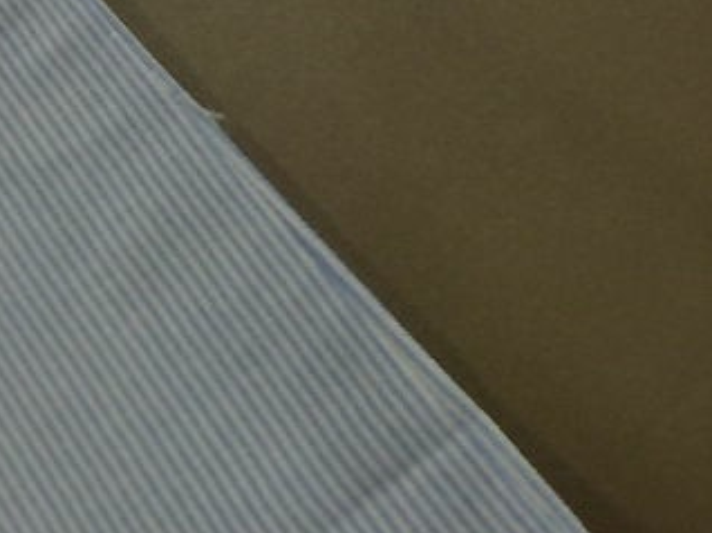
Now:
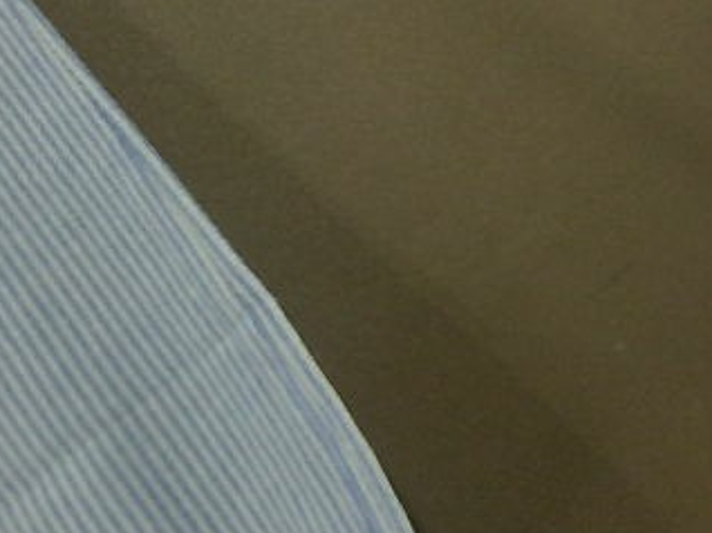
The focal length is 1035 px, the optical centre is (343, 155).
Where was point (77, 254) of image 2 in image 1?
[259, 385]
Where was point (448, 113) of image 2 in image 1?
[636, 245]
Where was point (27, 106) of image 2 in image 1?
[210, 236]
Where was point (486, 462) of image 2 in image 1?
out of view
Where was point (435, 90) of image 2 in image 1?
[621, 223]
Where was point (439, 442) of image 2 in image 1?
out of view
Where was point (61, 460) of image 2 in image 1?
out of view
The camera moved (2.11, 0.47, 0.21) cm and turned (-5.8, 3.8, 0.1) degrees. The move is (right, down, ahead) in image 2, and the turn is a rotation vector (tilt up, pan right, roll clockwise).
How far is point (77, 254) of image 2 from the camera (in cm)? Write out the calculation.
Same point in image 1: (259, 385)
Lens distortion: small
Without the rotation = (259, 385) rotated by (5.8, -3.8, -0.1) degrees = (192, 279)
Parallax in x = 192 − 77 = 115 px
Pixels from centre = 192 − 343 = -151 px
Depth = (focal length × move right − pixels from centre × move ahead) ÷ parallax = (1035 × 2.11 − (-151) × 0.21) ÷ 115 = (2183.85 − (-31.71)) ÷ 115 = 2215.56 ÷ 115 = 19.3 cm
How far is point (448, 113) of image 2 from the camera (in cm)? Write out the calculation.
Same point in image 1: (636, 245)
Lens distortion: small
Without the rotation = (636, 245) rotated by (5.8, -3.8, -0.1) degrees = (562, 139)
Parallax in x = 562 − 448 = 114 px
Pixels from centre = 562 − 343 = 219 px
Depth = (focal length × move right − pixels from centre × move ahead) ÷ parallax = (1035 × 2.11 − 219 × 0.21) ÷ 114 = (2183.85 − 45.99) ÷ 114 = 2137.86 ÷ 114 = 18.8 cm
